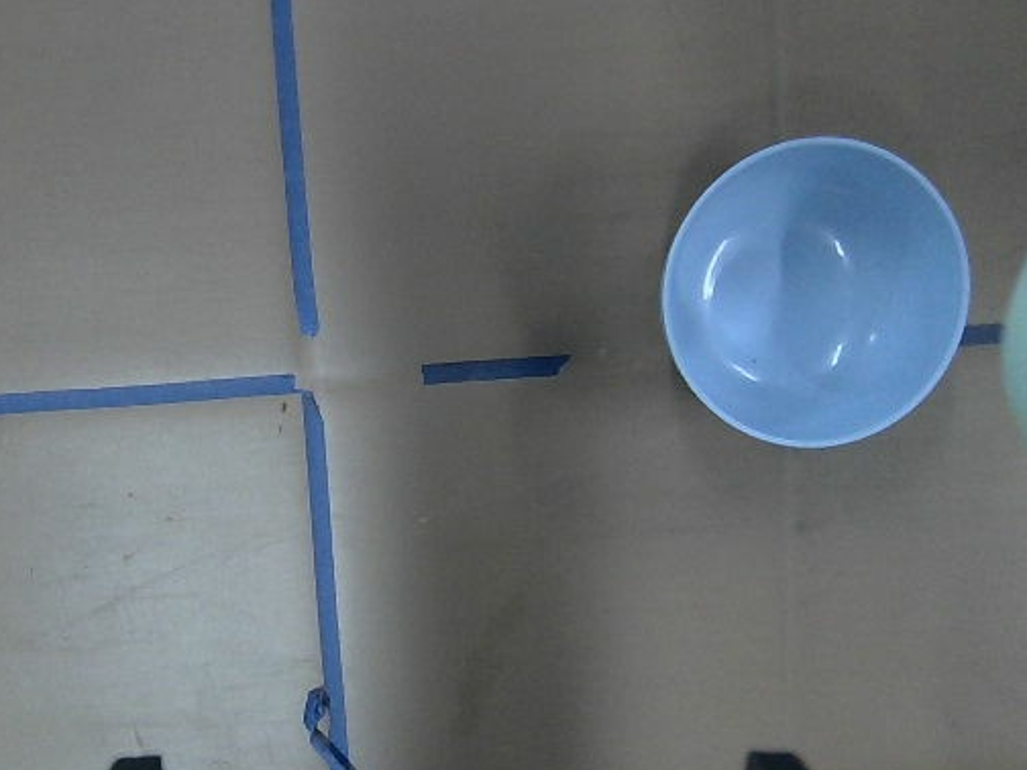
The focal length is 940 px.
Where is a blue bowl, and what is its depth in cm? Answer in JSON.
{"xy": [818, 267], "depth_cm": 45.8}
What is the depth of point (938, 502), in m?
0.481
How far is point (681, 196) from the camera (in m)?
0.465
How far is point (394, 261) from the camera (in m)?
0.467
